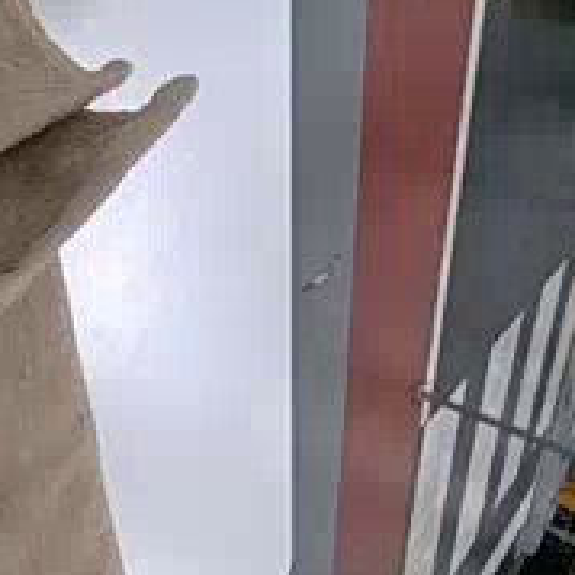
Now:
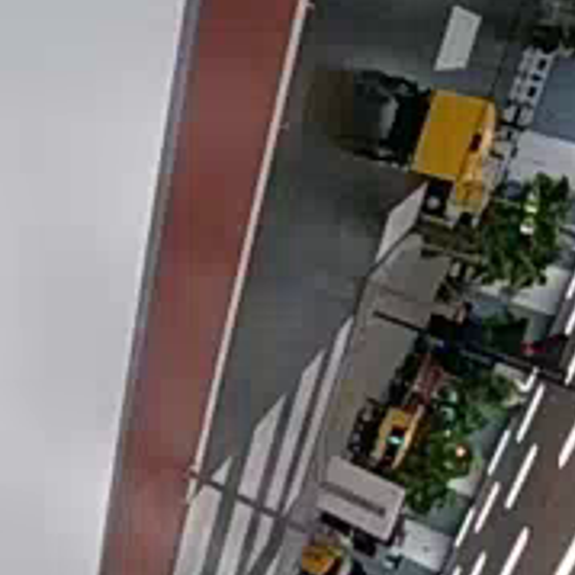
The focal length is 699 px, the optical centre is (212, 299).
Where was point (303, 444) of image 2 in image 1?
[550, 369]
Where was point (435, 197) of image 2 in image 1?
out of view
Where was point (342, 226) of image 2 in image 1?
[572, 124]
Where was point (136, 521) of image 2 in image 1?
[368, 444]
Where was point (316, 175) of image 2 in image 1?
[538, 54]
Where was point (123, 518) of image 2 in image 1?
[353, 440]
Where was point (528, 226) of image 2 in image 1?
out of view
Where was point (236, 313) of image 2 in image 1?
[456, 219]
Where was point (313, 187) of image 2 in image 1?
[535, 70]
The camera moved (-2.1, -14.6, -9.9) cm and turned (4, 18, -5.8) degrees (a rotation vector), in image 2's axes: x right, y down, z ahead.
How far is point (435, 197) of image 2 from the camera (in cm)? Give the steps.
In image 1: out of view, so can't triangulate
Estimated depth ≈ 882.7 cm
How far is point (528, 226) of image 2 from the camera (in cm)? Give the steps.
In image 1: out of view, so can't triangulate
Estimated depth ≈ 877.0 cm
